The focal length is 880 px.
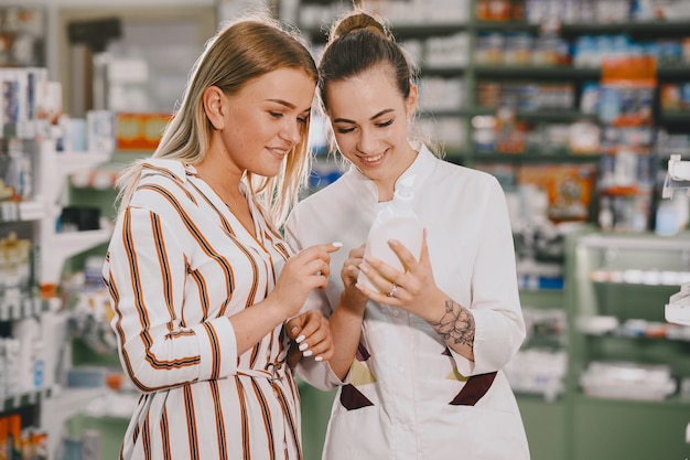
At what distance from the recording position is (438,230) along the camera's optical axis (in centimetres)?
195

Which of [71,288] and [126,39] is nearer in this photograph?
[71,288]

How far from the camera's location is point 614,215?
5.90 meters

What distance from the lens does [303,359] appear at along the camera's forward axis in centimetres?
204

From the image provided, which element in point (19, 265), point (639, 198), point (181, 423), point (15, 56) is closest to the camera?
point (181, 423)

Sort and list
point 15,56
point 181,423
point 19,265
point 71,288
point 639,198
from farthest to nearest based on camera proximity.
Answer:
point 15,56 → point 639,198 → point 71,288 → point 19,265 → point 181,423

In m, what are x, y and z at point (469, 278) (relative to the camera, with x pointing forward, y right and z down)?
(1.93, 0.27, 0.11)

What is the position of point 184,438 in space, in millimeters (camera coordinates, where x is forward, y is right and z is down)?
(1745, -317, 412)

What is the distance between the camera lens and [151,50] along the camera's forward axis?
905 centimetres

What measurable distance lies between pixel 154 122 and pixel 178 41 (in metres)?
3.85

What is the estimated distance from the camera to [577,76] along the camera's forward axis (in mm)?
6770

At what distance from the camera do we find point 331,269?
204cm

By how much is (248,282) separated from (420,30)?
5.55 metres

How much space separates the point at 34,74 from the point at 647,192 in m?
4.16

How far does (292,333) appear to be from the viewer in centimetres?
190

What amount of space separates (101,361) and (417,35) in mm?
3642

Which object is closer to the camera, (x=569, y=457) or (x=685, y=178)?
(x=685, y=178)

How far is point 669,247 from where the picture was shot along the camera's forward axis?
16.0 ft

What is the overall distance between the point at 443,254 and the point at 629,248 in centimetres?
332

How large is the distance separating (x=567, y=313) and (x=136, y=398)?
2.48 meters

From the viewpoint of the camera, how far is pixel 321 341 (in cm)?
189

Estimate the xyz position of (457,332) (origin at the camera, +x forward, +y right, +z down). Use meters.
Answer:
(1.81, 0.23, 0.21)

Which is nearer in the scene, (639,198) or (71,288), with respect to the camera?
(71,288)
